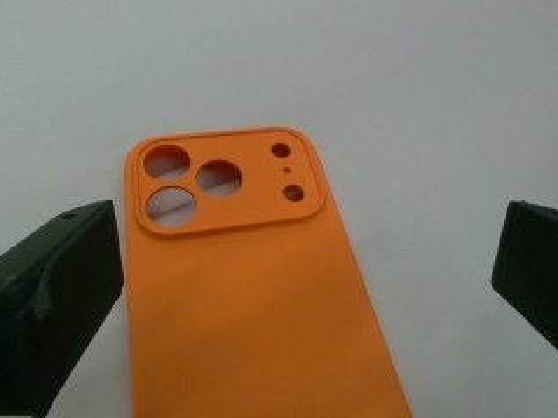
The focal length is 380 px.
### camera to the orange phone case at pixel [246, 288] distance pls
11.9 cm

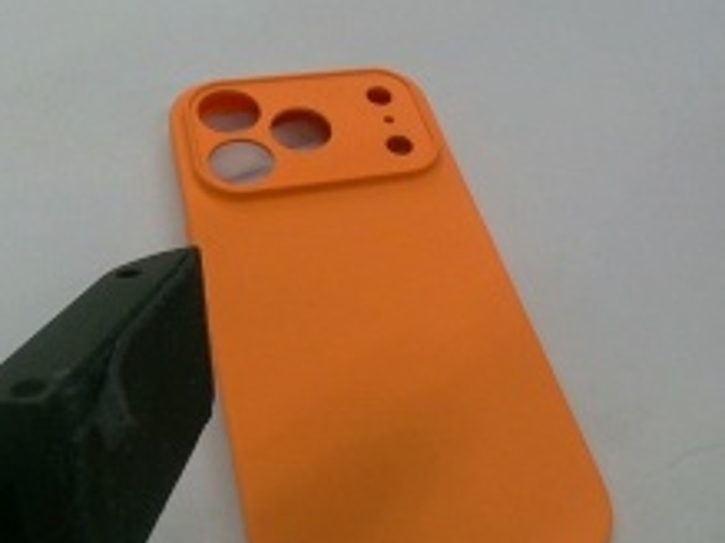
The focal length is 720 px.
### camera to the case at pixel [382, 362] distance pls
16.4 cm

